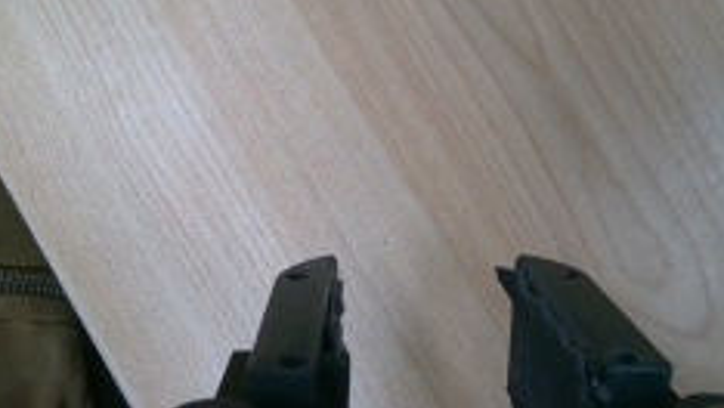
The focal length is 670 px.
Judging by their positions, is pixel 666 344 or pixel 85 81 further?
pixel 85 81

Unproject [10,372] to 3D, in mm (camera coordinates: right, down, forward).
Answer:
(-102, 49, 192)

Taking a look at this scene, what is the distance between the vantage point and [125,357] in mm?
155

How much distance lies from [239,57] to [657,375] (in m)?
0.118

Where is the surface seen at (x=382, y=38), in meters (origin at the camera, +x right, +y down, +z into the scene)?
(0.005, -0.037, 0.153)

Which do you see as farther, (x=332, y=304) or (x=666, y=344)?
(x=666, y=344)

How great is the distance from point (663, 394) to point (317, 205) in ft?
0.310

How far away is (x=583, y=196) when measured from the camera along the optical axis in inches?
5.68

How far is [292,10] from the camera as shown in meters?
0.157

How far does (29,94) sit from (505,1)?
0.113 metres

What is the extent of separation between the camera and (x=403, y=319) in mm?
147

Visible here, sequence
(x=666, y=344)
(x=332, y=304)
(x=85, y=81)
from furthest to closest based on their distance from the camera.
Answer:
(x=85, y=81), (x=666, y=344), (x=332, y=304)

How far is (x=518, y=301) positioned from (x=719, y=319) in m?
0.064

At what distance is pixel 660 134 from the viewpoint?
14.3 cm

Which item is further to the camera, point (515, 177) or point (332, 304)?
point (515, 177)

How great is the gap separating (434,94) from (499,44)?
0.058 ft

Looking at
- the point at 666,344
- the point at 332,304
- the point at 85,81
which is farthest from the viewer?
the point at 85,81

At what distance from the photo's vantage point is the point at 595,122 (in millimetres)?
146

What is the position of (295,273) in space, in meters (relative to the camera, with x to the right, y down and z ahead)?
(-0.010, 0.011, 0.101)

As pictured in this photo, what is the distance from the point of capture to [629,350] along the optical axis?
0.239 ft

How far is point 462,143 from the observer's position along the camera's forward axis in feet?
0.488

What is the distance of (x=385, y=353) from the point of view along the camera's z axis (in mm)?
147

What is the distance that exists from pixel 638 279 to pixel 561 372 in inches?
2.78
